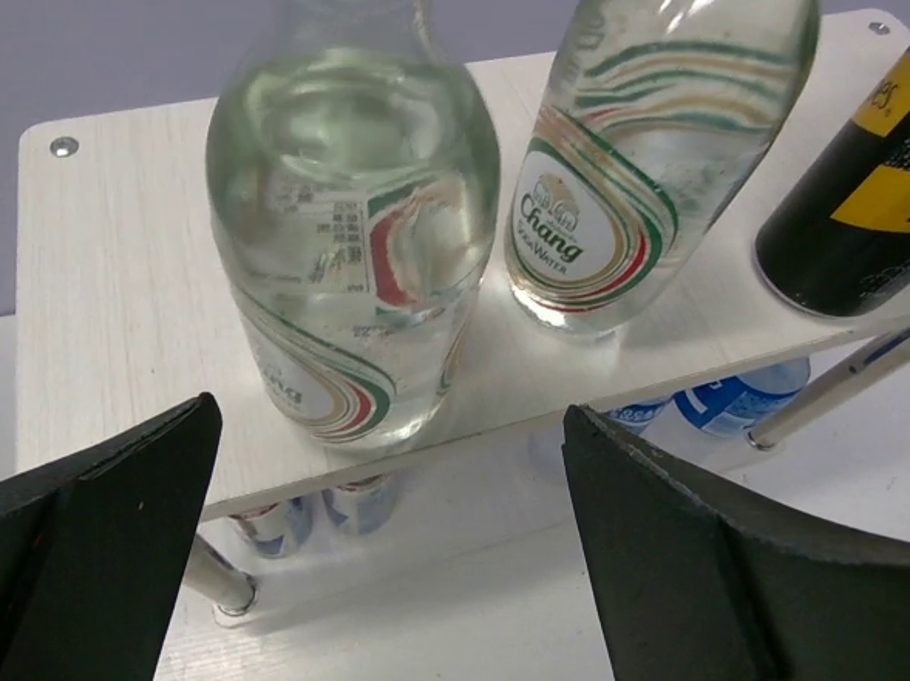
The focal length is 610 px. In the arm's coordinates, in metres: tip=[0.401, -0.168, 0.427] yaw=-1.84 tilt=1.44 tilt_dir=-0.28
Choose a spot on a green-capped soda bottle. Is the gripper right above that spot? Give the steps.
Green-capped soda bottle: pixel (682, 68)
Where the gripper would land: (363, 625)
Error right in the picture ≈ 0.064 m
Error up in the picture ≈ 0.069 m
Picture right, in the arm's axes = (cos(yaw), sin(yaw)) = (cos(-1.84), sin(-1.84)) = (-0.266, -0.964)
Picture up, in the arm's axes = (-sin(yaw), cos(yaw)) = (0.964, -0.266)
Move = error right * picture right + error up * picture up = 0.064 * (-0.266, -0.964) + 0.069 * (0.964, -0.266) = (0.049, -0.080) m
New position = tip + move = (0.401, -0.168) + (0.049, -0.080) = (0.450, -0.248) m
Length of the move = sqrt(0.049^2 + (-0.080)^2) = 0.094 m
Lined up (within 0.02 m)? 0.094 >= 0.02, so no
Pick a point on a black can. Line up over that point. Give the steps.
Black can: pixel (833, 250)
Where the gripper would land: (363, 625)
Error right in the picture ≈ 0.164 m
Error up in the picture ≈ 0.087 m
Picture right, in the arm's axes = (cos(yaw), sin(yaw)) = (cos(-1.84), sin(-1.84)) = (-0.266, -0.964)
Picture up, in the arm's axes = (-sin(yaw), cos(yaw)) = (0.964, -0.266)
Move = error right * picture right + error up * picture up = 0.164 * (-0.266, -0.964) + 0.087 * (0.964, -0.266) = (0.040, -0.181) m
New position = tip + move = (0.401, -0.168) + (0.040, -0.181) = (0.441, -0.349) m
Length of the move = sqrt(0.040^2 + (-0.181)^2) = 0.185 m
Lined up to begin with (within 0.02 m)? 0.185 >= 0.02, so no
